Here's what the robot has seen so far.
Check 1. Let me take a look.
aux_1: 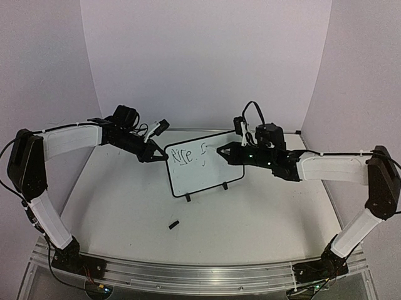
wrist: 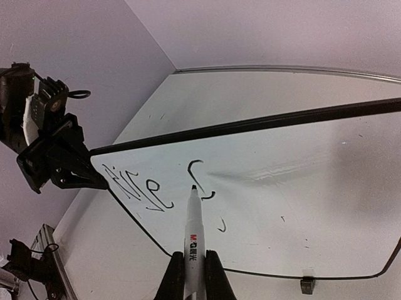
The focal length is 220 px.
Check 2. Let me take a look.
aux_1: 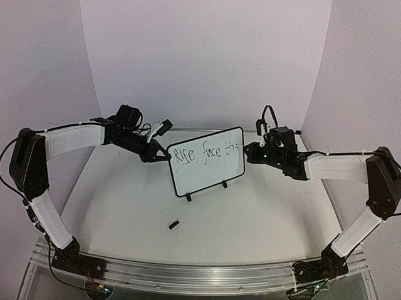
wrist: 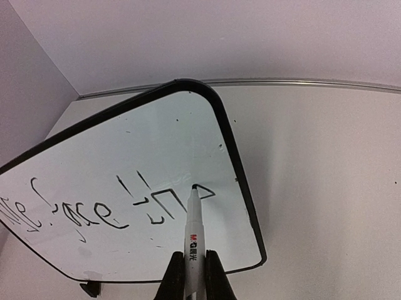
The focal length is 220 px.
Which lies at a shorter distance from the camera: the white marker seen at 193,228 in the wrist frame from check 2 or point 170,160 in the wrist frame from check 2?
the white marker seen at 193,228 in the wrist frame from check 2

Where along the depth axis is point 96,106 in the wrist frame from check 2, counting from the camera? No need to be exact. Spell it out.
twenty-four inches

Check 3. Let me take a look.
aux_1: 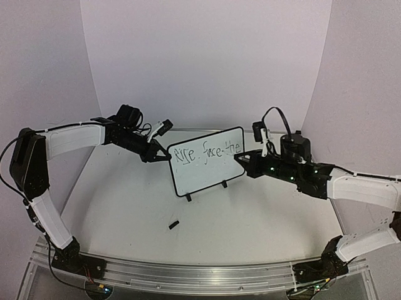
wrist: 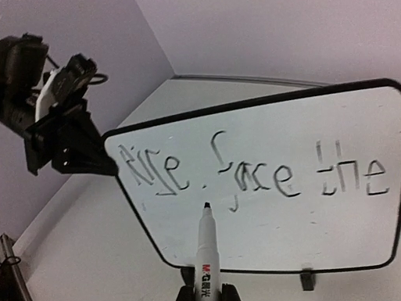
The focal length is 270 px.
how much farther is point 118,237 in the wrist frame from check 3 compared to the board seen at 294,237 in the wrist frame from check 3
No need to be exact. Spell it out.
eight inches

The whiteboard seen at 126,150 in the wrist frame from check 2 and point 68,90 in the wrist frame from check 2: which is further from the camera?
point 68,90 in the wrist frame from check 2

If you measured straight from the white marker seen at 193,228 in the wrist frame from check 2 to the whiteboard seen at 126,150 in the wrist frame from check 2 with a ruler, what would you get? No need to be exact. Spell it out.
two inches

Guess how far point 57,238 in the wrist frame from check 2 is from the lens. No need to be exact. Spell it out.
eight inches

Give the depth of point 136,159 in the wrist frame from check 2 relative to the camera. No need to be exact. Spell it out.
five inches

